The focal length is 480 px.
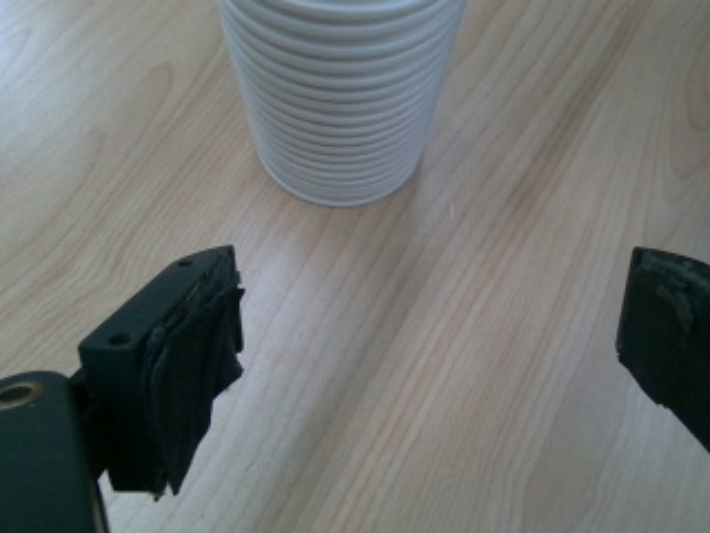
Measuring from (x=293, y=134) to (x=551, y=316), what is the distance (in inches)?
4.58

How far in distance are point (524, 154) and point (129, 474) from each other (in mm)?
190

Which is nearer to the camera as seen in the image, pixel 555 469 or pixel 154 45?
pixel 555 469

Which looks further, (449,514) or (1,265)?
(1,265)

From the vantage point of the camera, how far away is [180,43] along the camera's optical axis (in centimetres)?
22.3

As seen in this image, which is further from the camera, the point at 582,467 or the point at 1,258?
the point at 1,258

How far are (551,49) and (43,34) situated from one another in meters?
0.23

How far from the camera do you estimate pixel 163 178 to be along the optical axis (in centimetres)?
19.9

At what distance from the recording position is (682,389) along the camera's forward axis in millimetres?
80

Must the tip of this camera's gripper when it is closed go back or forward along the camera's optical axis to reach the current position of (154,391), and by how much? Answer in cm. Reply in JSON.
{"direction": "back", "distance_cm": 4.2}

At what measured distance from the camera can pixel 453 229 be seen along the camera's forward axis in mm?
194

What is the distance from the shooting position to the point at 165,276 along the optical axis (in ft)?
0.28

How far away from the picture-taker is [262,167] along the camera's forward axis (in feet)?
0.66

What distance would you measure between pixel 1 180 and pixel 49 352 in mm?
75

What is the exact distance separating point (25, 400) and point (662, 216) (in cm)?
22.3

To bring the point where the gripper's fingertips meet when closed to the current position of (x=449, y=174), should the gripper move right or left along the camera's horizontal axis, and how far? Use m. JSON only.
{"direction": "right", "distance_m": 0.024}

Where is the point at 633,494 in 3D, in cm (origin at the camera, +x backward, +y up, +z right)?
(-16.0, -7.9, 9.6)

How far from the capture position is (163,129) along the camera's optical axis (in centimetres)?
20.7

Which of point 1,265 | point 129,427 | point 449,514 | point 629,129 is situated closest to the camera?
point 129,427

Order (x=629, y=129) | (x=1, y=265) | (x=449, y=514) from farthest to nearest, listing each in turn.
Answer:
1. (x=629, y=129)
2. (x=1, y=265)
3. (x=449, y=514)

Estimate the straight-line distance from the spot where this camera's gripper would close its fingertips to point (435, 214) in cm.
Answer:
9.0

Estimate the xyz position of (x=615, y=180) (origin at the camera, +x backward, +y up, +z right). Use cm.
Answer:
(-20.4, 3.7, 11.4)

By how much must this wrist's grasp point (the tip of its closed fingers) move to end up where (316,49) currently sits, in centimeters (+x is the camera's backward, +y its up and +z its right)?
(-0.9, 5.6, -2.6)

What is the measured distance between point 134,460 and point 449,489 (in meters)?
0.12

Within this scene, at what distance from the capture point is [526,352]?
177 mm

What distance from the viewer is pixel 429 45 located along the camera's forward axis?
129 mm

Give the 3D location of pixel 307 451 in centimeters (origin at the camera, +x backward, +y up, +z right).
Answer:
(-16.3, -6.2, -1.6)
